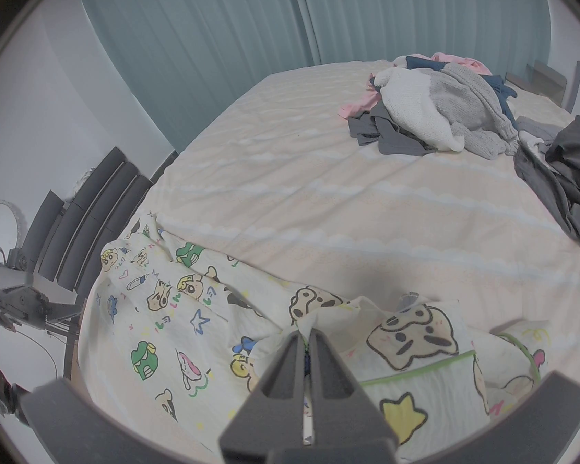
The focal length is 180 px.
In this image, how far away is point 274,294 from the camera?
149 millimetres

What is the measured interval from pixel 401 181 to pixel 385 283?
13.0 cm

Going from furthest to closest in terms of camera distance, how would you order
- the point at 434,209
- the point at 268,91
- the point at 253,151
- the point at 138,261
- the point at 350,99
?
the point at 268,91
the point at 350,99
the point at 253,151
the point at 138,261
the point at 434,209

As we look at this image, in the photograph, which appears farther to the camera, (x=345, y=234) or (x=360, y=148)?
(x=360, y=148)

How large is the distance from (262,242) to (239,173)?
0.524 feet

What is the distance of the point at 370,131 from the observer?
23.9 centimetres

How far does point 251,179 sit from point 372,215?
0.619 feet

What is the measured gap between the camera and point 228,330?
132 millimetres

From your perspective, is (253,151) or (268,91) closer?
(253,151)

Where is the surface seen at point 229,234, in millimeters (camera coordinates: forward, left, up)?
(224, 78, -2)

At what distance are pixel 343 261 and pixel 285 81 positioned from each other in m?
0.835

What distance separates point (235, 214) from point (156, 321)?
16.3cm

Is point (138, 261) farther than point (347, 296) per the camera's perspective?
Yes

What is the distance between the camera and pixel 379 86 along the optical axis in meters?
0.232

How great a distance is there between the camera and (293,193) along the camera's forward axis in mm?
227

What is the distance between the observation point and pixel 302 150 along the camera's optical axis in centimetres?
28.0

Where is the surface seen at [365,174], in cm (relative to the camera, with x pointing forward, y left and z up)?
(21.3, -9.6, 7.6)

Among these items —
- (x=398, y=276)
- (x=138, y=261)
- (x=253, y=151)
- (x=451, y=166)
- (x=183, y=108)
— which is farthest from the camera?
(x=183, y=108)

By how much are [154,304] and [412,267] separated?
0.911ft

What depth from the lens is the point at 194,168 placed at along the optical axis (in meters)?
0.382

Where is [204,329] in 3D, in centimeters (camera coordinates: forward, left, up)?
(13.6, 7.6, -8.4)

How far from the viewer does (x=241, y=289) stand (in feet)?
0.522

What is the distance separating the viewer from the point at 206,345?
0.407 feet
